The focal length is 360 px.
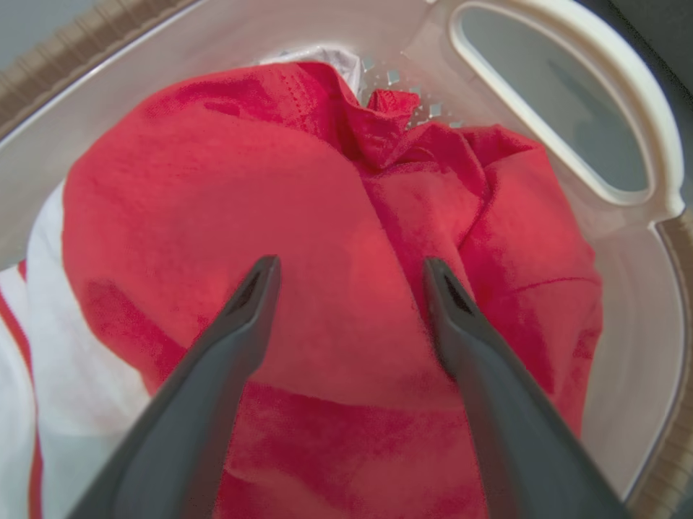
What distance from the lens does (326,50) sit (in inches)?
5.88

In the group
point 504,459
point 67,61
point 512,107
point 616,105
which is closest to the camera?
point 504,459

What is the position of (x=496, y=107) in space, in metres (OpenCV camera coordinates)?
(0.062, -0.063, 0.143)

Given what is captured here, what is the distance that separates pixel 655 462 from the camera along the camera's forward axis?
0.398 ft

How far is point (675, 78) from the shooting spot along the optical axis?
1.027ft

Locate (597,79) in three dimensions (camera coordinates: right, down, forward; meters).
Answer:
(0.083, -0.060, 0.113)

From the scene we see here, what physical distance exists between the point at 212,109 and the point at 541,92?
12.1 cm

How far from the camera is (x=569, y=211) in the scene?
13.4 centimetres

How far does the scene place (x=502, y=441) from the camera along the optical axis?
64 millimetres

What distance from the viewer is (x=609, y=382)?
0.15m

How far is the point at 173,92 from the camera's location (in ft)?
0.39

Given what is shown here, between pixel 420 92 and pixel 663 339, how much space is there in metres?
0.14

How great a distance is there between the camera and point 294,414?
111mm

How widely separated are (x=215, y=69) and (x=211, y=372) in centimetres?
11.5

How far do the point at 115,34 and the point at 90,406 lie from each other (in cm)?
11.3

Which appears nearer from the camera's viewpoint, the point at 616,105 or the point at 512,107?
the point at 616,105

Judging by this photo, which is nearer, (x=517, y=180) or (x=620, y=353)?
(x=517, y=180)

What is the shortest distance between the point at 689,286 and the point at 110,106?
21.8 cm

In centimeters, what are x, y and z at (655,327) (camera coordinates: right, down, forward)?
(12.5, 2.8, 14.2)

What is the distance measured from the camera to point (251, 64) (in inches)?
5.45

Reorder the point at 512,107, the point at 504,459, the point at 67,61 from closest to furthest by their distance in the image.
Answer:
the point at 504,459
the point at 67,61
the point at 512,107

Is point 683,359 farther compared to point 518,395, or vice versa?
point 683,359
